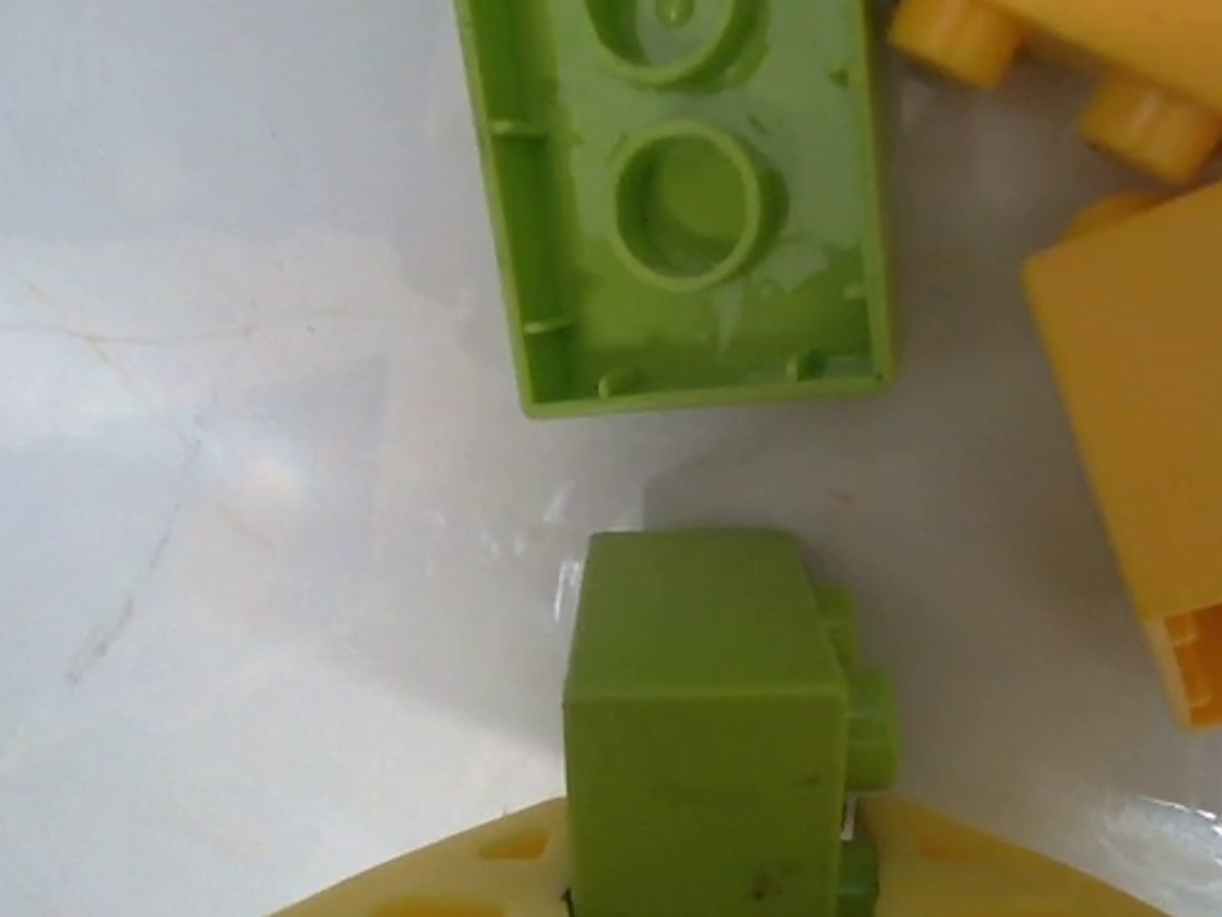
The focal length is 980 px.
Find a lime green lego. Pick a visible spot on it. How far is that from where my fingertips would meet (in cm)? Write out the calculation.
Where the fingertips would meet: at (727, 853), depth ~ 9.4 cm
Lime green lego: at (714, 689), depth ~ 6.4 cm
Ahead = object depth - fingertip depth = 6.4 - 9.4 = -3.0 cm
Right of the fingertips ~ -0.1 cm
Down from the fingertips ~ -2.1 cm
Straight-line distance = sqrt(ahead**2 + right**2 + down**2) = sqrt((-3.0)**2 + (-0.1)**2 + (-2.1)**2) = 3.7 cm
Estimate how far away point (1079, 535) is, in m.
0.088
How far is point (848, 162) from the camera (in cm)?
7.5
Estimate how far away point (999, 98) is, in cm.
8.0
